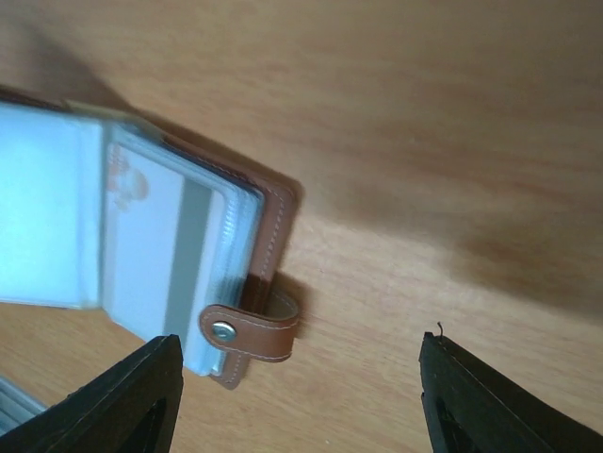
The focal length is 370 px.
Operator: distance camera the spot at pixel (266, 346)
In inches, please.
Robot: 5.3 in.
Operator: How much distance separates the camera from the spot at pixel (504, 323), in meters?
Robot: 0.111 m.
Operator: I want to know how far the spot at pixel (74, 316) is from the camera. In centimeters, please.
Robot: 22.2 cm.
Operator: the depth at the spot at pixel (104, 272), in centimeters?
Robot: 16.8 cm.
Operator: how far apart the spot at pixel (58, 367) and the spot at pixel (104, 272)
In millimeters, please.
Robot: 139 mm.
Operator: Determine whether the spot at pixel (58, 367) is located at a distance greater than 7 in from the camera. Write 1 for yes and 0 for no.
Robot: 1
